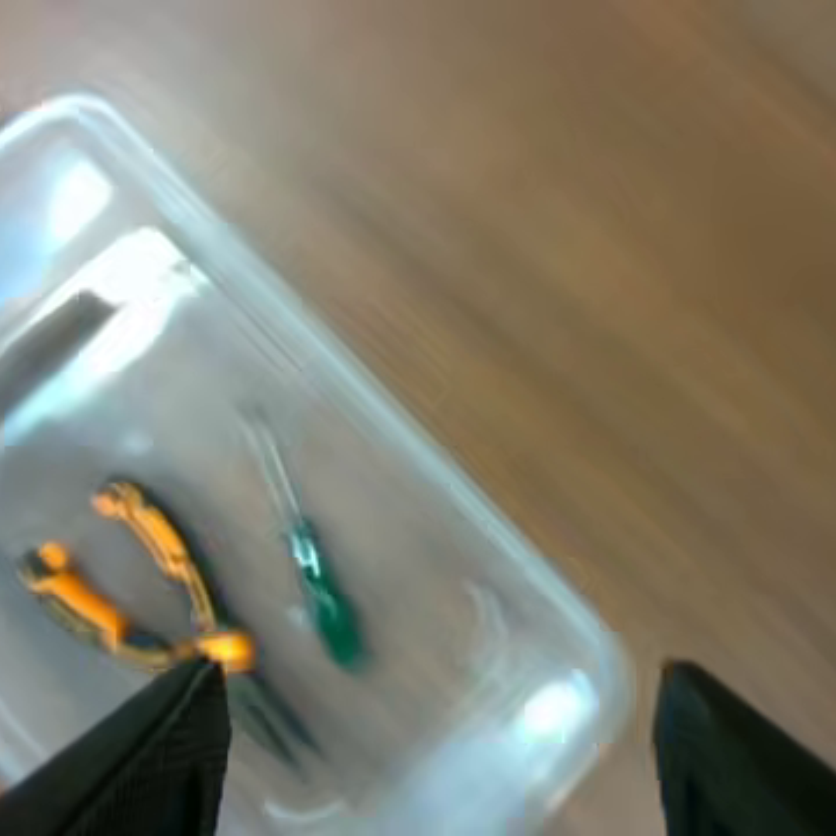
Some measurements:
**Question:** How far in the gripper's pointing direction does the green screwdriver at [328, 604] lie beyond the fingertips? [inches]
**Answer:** ~9.1 in

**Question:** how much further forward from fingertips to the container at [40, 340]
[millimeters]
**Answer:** ~293 mm

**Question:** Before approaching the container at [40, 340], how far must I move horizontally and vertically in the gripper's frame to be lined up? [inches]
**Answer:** 8.2 in left, 2.1 in down

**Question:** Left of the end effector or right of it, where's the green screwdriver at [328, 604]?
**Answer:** Left

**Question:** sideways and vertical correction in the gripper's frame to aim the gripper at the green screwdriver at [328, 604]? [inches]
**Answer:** 2.3 in left, 6.7 in down

